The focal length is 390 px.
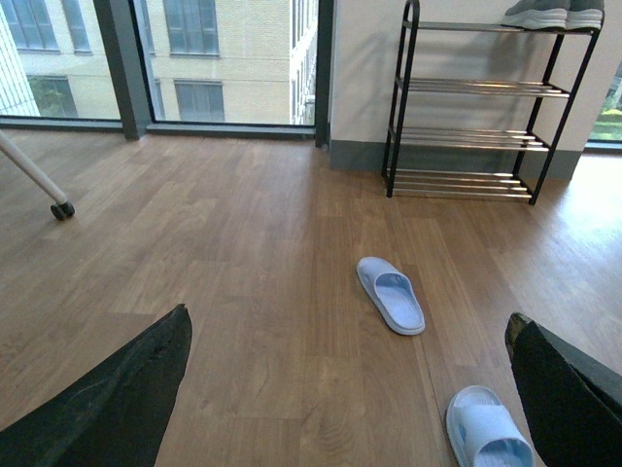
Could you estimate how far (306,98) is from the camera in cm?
183.5

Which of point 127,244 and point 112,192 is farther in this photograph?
point 112,192

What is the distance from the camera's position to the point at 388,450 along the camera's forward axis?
1.914 feet

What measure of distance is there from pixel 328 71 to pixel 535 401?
162.8 cm

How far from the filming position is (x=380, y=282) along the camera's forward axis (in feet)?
2.79

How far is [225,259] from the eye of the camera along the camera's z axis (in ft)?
3.22

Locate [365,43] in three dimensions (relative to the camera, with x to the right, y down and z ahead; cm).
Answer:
(18.2, -64.4, 127.0)

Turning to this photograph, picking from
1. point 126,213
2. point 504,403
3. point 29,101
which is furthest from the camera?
point 29,101

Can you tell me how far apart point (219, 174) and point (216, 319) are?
77.3 cm

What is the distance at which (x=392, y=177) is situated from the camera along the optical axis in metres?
1.28

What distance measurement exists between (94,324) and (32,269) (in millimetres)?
301

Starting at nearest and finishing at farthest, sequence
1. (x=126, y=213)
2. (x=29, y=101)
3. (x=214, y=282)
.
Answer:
(x=214, y=282) < (x=126, y=213) < (x=29, y=101)

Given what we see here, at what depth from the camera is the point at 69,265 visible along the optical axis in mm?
953

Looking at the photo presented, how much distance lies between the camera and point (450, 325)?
801mm

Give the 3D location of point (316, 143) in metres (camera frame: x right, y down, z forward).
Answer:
(0.025, -0.422, 1.717)

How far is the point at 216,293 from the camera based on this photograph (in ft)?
2.85

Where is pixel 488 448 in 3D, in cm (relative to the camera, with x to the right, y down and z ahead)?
(25.1, 29.5, 54.2)

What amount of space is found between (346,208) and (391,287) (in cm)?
42.9

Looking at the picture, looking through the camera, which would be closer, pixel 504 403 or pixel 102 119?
pixel 504 403

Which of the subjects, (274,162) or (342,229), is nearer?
(342,229)

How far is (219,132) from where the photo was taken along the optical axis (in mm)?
1816

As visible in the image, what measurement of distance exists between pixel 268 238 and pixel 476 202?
27.84 inches

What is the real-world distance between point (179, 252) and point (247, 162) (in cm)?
64.2
